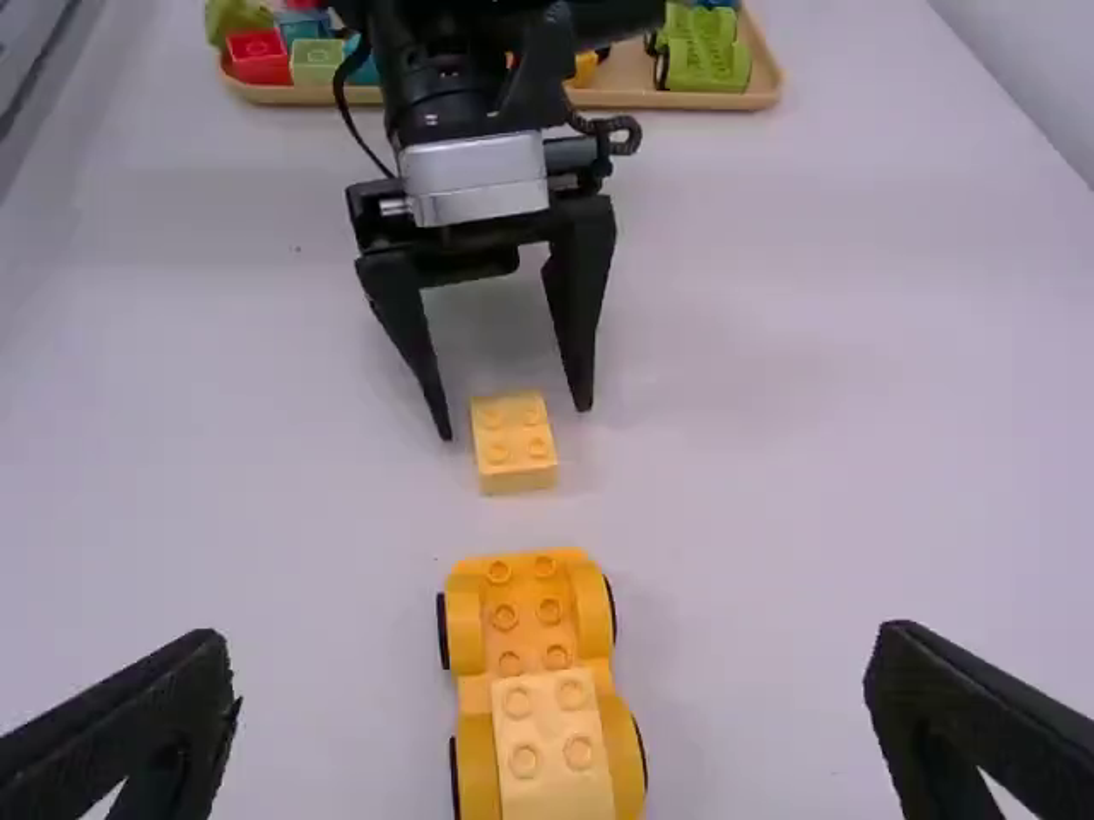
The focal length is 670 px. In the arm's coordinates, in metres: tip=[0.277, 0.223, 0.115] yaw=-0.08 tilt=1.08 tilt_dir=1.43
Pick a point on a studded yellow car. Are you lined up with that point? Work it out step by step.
Studded yellow car: pixel (544, 747)
Spot straight below the gripper: (514, 779)
Gap right in the image ≈ 0.008 m
Gap up in the image ≈ 0.008 m
Image right, in the arm's axes = (cos(yaw), sin(yaw)) = (cos(-0.08), sin(-0.08)) = (0.997, -0.080)
Image up, in the arm's axes = (-sin(yaw), cos(yaw)) = (0.080, 0.997)
Move = gap right × image right + gap up × image up = 0.008 × (0.997, -0.080) + 0.008 × (0.080, 0.997) = (0.009, 0.007) m
New position = tip + move = (0.277, 0.223) + (0.009, 0.007) = (0.286, 0.230) m
Distance to move = √(0.009² + 0.007²) = 0.011 m
Lined up (within 0.02 m)? 0.011 < 0.02, so yes
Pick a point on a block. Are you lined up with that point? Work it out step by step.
Block: pixel (510, 427)
Spot straight below the gripper: (514, 779)
Gap right in the image ≈ -0.004 m
Gap up in the image ≈ 0.131 m
Image right, in the arm's axes = (cos(yaw), sin(yaw)) = (cos(-0.08), sin(-0.08)) = (0.997, -0.080)
Image up, in the arm's axes = (-sin(yaw), cos(yaw)) = (0.080, 0.997)
Move = gap right × image right + gap up × image up = -0.004 × (0.997, -0.080) + 0.131 × (0.080, 0.997) = (0.006, 0.131) m
New position = tip + move = (0.277, 0.223) + (0.006, 0.131) = (0.283, 0.354) m
Distance to move = √(0.006² + 0.131²) = 0.131 m
Lined up (within 0.02 m)? 0.131 ≥ 0.02, so no
